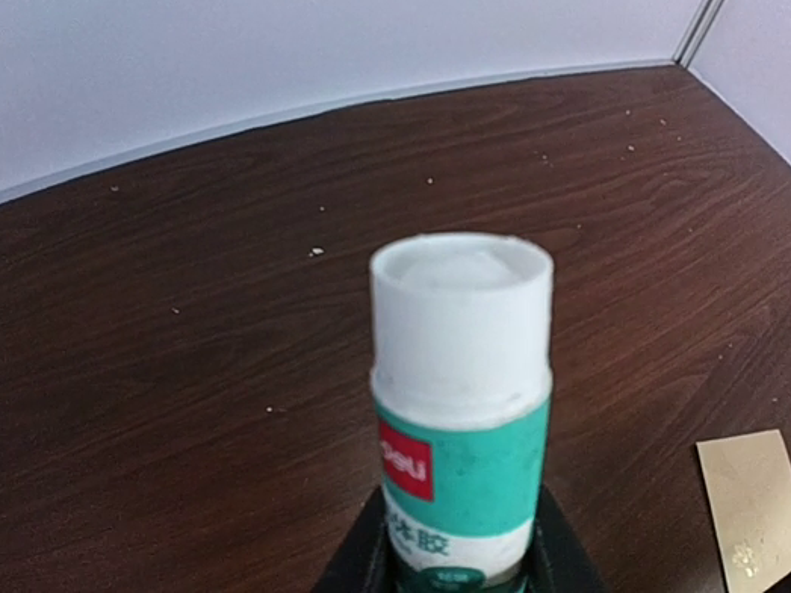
Query: Grasp planning: width of the white cap located at 463,298?
(A) 2.2 cm
(B) 3.7 cm
Result: A
Query: Report the depth value at the white cap located at 463,298.
(A) 5.6 cm
(B) 4.0 cm
(C) 7.8 cm
Result: A
